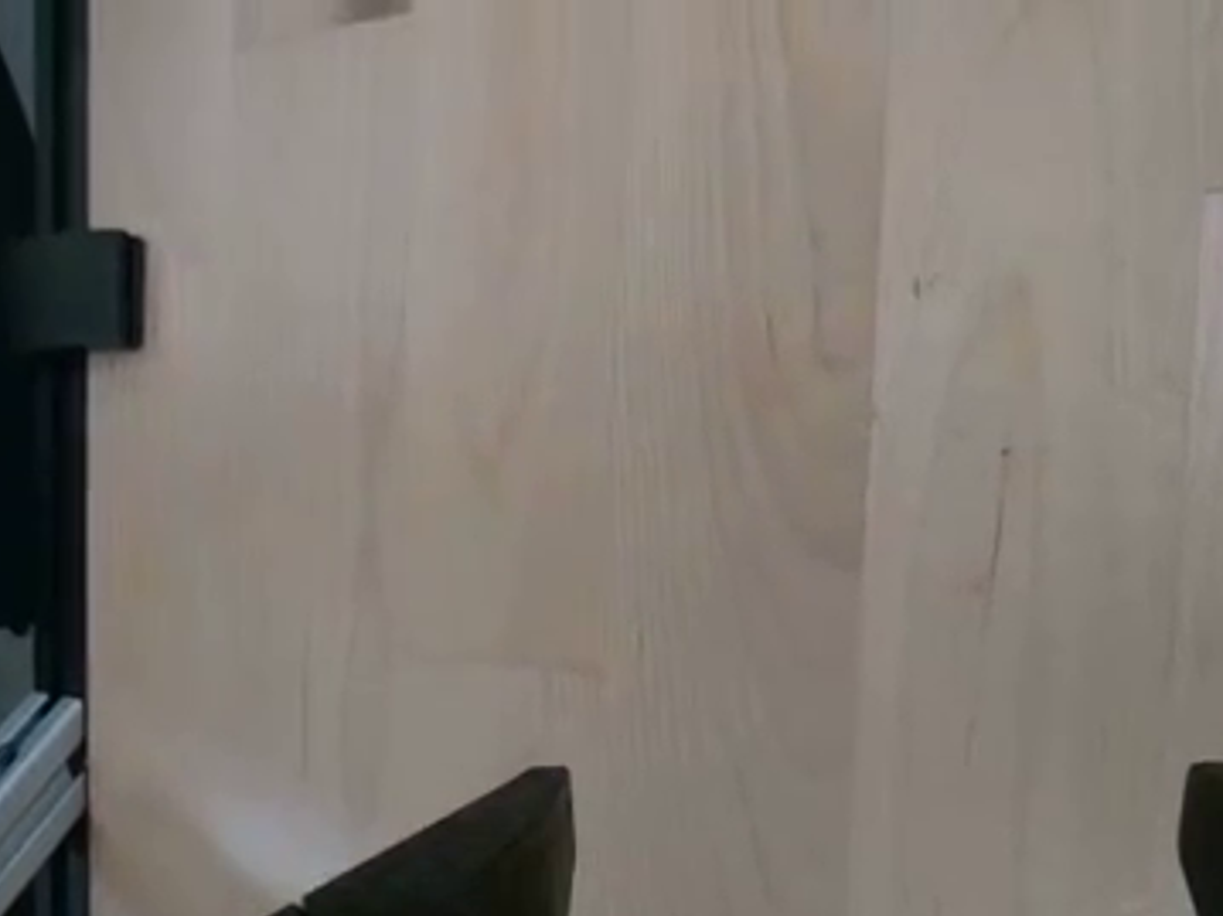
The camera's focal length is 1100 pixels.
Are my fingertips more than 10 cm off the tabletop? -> no
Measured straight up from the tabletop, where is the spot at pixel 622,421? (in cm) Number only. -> 0.0
